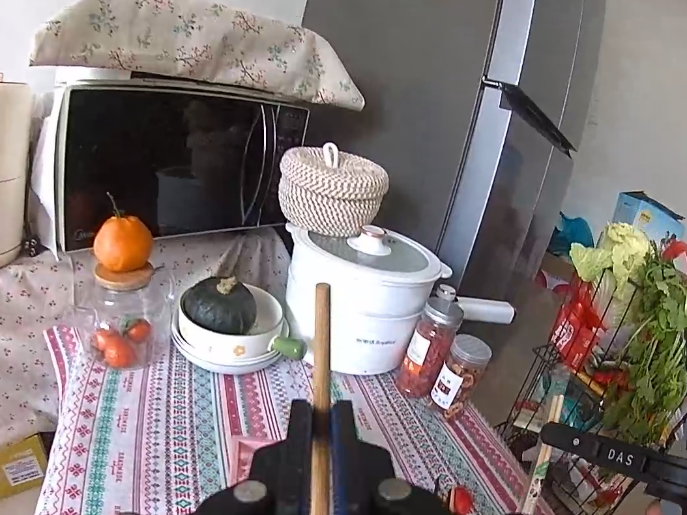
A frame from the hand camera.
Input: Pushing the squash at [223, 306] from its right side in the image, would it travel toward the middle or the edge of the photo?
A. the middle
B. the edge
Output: B
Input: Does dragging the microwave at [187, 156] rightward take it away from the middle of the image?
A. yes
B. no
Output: B
